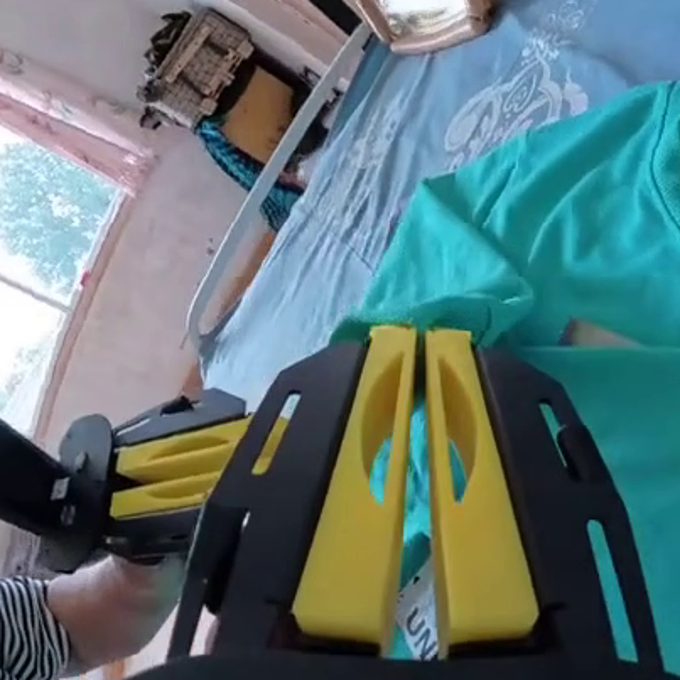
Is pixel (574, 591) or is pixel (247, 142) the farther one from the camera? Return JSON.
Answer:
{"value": "pixel (247, 142)"}
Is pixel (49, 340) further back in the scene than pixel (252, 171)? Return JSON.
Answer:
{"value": true}
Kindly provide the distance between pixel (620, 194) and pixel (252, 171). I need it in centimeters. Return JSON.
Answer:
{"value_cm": 231}
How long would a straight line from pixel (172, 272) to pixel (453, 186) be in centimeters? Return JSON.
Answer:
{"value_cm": 291}
